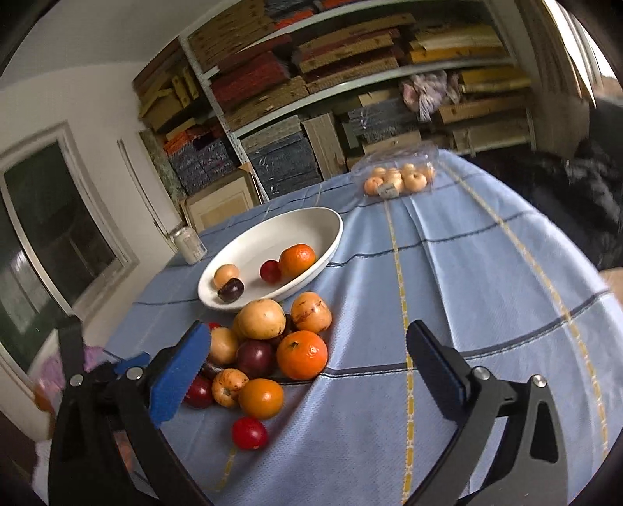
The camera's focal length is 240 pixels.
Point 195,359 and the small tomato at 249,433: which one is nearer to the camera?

Point 195,359 is closer to the camera.

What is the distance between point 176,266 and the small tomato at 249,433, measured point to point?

The distance is about 0.585m.

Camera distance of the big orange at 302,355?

Its depth is about 0.187m.

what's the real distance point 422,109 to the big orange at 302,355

Estimated: 1.260m.

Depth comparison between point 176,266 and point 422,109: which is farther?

Point 422,109, by depth.

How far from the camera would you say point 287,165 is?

Maybe 1.400m.

